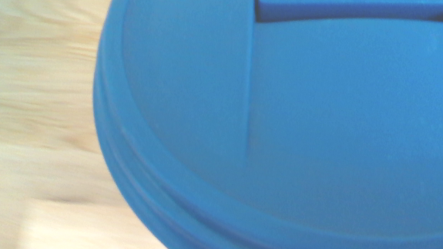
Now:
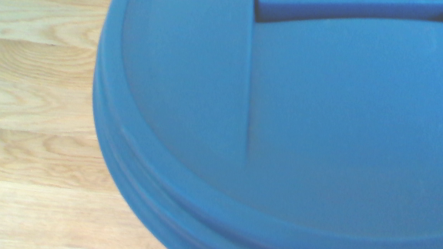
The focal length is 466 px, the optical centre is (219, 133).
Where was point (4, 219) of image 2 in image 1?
out of view
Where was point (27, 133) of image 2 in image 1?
out of view
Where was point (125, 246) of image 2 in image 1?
[20, 191]
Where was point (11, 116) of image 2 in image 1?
out of view
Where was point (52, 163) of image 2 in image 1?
out of view
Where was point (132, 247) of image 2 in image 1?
[28, 192]
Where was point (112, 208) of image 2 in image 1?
[10, 158]
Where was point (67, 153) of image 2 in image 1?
out of view
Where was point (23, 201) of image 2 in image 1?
out of view
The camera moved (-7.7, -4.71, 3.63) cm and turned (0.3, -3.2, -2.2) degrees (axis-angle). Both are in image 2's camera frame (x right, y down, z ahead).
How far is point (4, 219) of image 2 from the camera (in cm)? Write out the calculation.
Same point in image 1: out of view, so can't triangulate
Depth by eye ≈ 40.7 cm
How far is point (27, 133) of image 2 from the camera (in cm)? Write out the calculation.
Same point in image 1: out of view, so can't triangulate
Depth by eye ≈ 44.4 cm
